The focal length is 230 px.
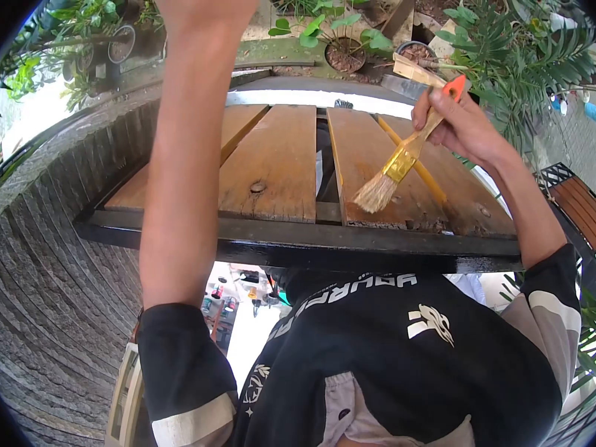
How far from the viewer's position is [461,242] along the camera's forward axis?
0.225 m

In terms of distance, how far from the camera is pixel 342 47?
1.194 meters

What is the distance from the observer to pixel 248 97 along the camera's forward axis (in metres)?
0.767

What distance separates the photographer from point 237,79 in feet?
3.136

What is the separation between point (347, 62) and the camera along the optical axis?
1.259 meters

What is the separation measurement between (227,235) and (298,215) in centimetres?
7.7

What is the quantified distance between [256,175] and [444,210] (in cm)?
26.9

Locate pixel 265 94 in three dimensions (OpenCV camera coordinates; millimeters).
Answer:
(-127, -489, 762)

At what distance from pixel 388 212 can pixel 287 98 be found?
0.675m

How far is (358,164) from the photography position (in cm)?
33.4

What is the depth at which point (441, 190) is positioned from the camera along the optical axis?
0.990 ft

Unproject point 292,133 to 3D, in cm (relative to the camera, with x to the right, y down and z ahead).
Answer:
(-1.3, -18.6, 44.6)

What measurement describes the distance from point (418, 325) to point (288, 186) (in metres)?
0.211

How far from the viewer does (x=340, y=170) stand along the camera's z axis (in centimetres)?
32.6

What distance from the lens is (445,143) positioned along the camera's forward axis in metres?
0.222

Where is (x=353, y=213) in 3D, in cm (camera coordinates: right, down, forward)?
(6.0, -1.1, 24.1)

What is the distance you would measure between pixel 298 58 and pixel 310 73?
16.4 cm
